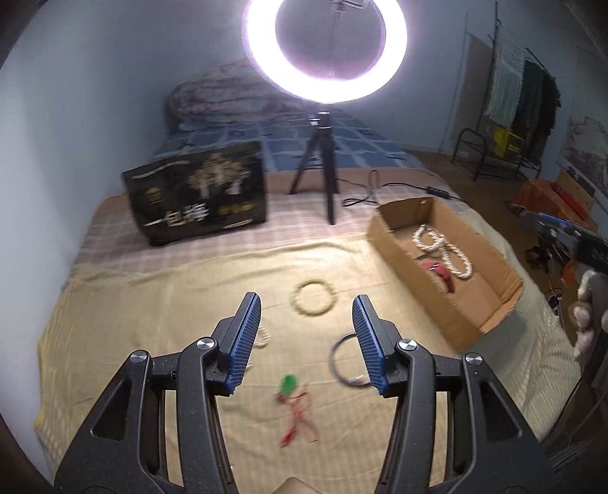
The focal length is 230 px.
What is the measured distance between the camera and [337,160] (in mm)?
696

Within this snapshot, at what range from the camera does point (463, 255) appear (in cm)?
36.7

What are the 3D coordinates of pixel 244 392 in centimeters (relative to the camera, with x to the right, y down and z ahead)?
(-6.5, 16.6, 20.9)

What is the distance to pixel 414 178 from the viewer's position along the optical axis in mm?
622

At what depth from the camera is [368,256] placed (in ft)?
1.214

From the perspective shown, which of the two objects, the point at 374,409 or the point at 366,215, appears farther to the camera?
the point at 366,215

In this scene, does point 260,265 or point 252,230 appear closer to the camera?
point 260,265

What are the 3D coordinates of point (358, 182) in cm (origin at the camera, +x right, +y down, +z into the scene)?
(13.6, -14.4, 56.4)

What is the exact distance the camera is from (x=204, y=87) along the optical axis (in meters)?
0.815

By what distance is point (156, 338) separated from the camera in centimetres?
23.7

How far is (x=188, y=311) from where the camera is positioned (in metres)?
0.275

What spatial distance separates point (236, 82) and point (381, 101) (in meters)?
1.209

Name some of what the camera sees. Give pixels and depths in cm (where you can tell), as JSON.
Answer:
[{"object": "small tripod", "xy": [327, 158], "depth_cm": 40.2}, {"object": "yellow bedspread", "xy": [152, 323], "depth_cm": 25.2}, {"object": "red cord", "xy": [295, 406]}, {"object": "bright ring light", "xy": [326, 49]}, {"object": "black bag", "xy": [197, 193], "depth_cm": 34.6}, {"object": "pale bead bracelet", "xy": [313, 300]}]

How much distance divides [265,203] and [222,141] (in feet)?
1.851

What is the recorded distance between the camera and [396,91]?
1.495 meters

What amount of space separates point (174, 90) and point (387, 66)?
3.063ft

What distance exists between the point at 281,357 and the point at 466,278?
32.8cm

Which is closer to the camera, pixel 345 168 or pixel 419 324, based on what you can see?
pixel 419 324
